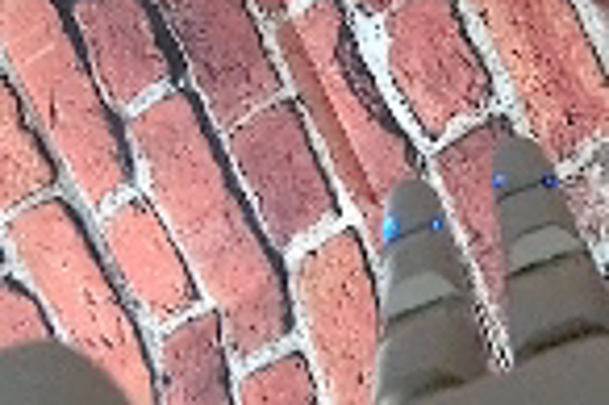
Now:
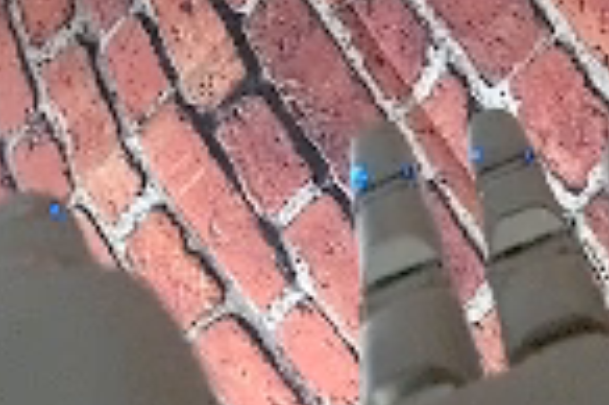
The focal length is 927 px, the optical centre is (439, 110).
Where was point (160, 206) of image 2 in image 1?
[0, 74]
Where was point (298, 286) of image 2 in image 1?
[135, 183]
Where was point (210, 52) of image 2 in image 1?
out of view
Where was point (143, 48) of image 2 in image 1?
out of view
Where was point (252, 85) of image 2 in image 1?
out of view
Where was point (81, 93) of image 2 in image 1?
out of view
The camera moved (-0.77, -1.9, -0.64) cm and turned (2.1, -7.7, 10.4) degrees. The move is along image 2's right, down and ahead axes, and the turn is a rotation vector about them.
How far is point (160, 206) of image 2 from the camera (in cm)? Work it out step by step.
Same point in image 1: (0, 74)
Lens distortion: small, but non-square pixels can throw off triangulation
Depth ~ 78.2 cm
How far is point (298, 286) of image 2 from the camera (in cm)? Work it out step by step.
Same point in image 1: (135, 183)
Lens distortion: small, but non-square pixels can throw off triangulation
Depth ~ 73.6 cm
